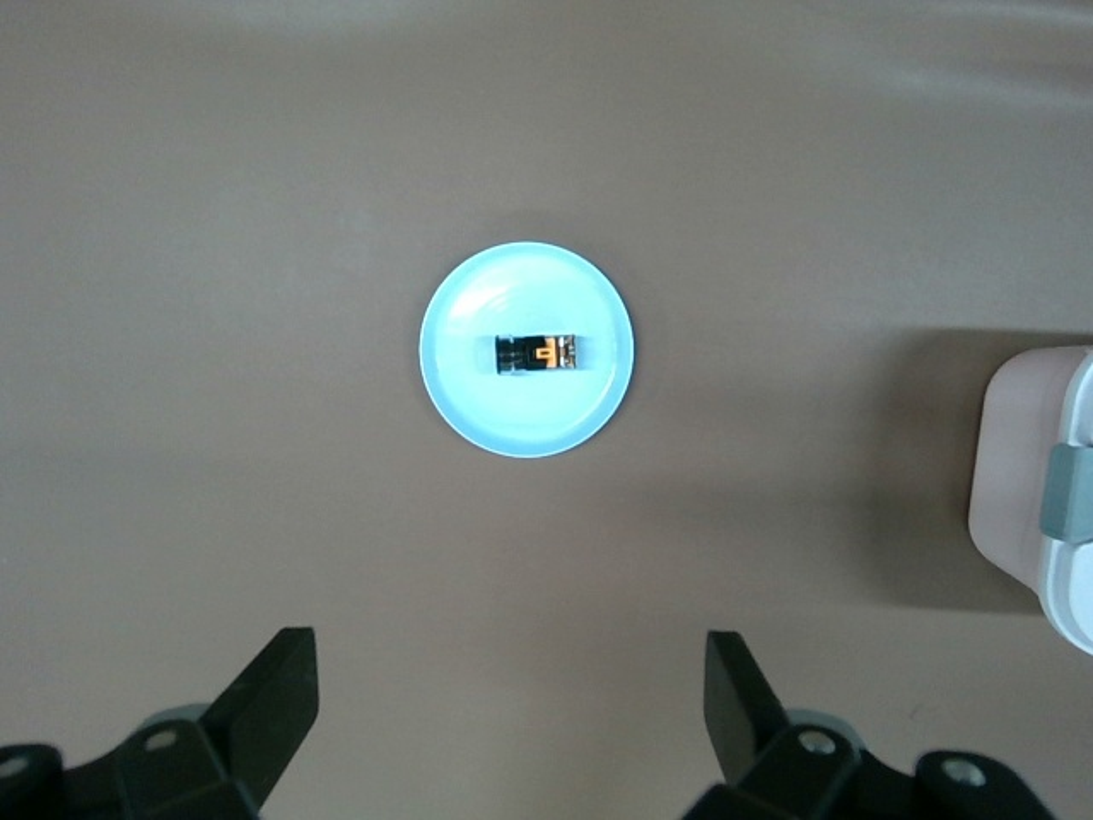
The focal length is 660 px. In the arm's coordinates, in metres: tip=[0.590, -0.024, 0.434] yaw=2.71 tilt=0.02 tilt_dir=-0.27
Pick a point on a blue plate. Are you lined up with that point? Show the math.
Blue plate: at (598, 402)
Where the gripper would land: (552, 442)
Error right in the image ≈ 0.041 m
Error up in the image ≈ 0.035 m
Image right, in the arm's axes = (cos(yaw), sin(yaw)) = (cos(2.71), sin(2.71)) = (-0.908, 0.418)
Image up, in the arm's axes = (-sin(yaw), cos(yaw)) = (-0.418, -0.908)
Move = error right × image right + error up × image up = 0.041 × (-0.908, 0.418) + 0.035 × (-0.418, -0.908) = (-0.052, -0.015) m
Target = tip + move = (0.590, -0.024) + (-0.052, -0.015) = (0.538, -0.039) m
Length of the move = √((-0.052)² + (-0.015)²) = 0.054 m
Lined up (within 0.02 m)? 0.054 ≥ 0.02, so no
